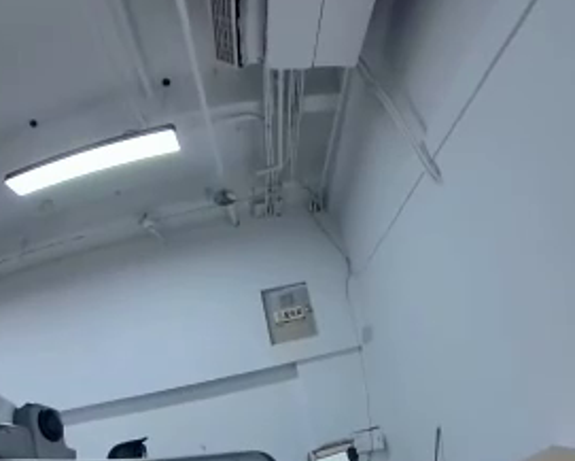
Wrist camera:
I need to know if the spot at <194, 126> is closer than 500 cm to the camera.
Yep.
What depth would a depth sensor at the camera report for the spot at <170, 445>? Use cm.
Close to 246 cm.
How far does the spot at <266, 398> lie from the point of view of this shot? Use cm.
Somewhere near 268 cm.
